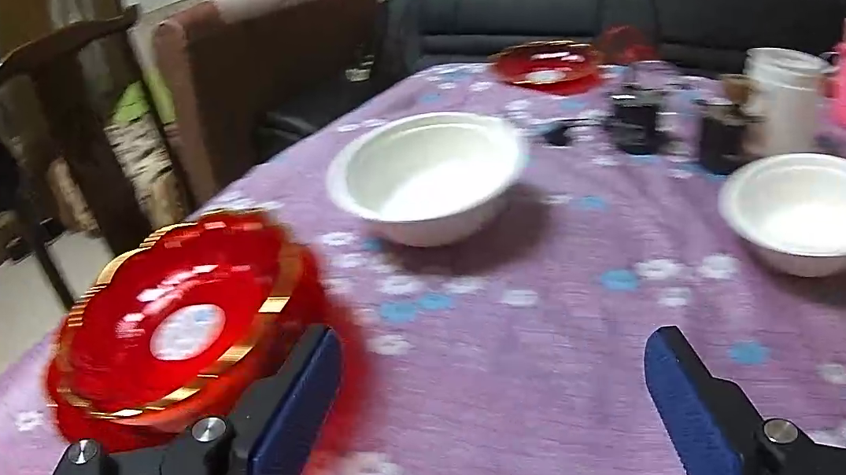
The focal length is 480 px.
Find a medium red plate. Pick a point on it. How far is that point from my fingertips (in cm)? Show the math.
Where the fingertips would meet: pixel (496, 334), depth ~ 12.9 cm
Medium red plate: pixel (541, 64), depth ~ 74.3 cm
Forward = object depth - fingertip depth = 74.3 - 12.9 = 61.4 cm
Right of the fingertips ~ 7.6 cm
Down from the fingertips ~ -25.4 cm
Distance = sqrt(forward**2 + right**2 + down**2) = sqrt(61.4**2 + 7.6**2 + (-25.4)**2) = 66.9 cm
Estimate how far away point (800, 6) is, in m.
1.216
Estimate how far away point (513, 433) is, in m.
0.224
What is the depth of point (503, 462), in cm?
20.9
